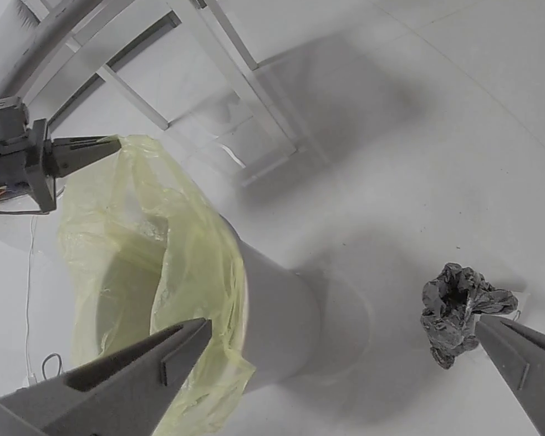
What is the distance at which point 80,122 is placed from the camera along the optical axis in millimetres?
1361

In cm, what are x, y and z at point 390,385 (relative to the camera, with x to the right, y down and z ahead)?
(15.0, 23.7, 34.9)

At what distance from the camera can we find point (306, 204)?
521mm

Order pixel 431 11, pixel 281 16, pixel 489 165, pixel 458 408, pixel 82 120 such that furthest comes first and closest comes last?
pixel 82 120 → pixel 281 16 → pixel 431 11 → pixel 489 165 → pixel 458 408

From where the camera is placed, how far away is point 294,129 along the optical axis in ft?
1.99

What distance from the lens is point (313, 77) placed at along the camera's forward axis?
25.43 inches

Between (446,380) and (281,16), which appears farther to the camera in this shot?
(281,16)

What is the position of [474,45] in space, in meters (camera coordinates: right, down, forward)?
(0.432, -0.378, 0.456)

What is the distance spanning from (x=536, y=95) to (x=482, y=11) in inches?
12.41

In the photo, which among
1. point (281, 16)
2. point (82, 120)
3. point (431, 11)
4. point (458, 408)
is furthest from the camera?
point (82, 120)

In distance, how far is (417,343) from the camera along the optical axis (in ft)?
1.15

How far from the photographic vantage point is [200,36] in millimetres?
351

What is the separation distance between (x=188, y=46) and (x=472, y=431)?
1427 millimetres

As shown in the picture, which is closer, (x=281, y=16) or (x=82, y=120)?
(x=281, y=16)

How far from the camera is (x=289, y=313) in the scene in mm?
347

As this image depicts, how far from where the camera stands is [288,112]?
2.089ft

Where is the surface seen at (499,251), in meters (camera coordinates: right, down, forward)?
(0.317, 0.058, 0.329)

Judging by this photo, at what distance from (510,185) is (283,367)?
0.43 meters

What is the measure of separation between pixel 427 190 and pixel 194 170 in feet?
1.79

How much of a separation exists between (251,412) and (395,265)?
0.33m

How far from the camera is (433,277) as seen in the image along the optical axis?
370mm

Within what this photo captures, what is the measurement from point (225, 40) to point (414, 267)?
3.271ft
